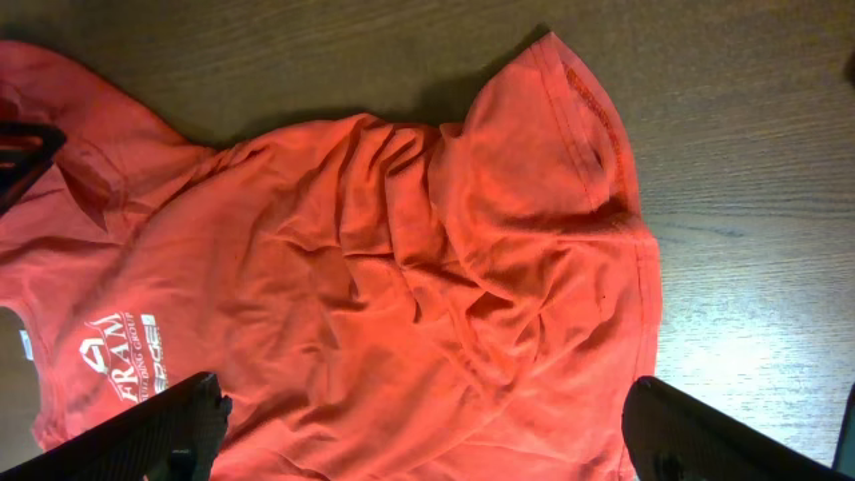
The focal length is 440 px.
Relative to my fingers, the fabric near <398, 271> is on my left.
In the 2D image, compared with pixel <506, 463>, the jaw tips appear higher.
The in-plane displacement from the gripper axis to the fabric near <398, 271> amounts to 1.9 cm to the left and 8.1 cm down.
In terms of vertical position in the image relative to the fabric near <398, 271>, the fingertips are further down.
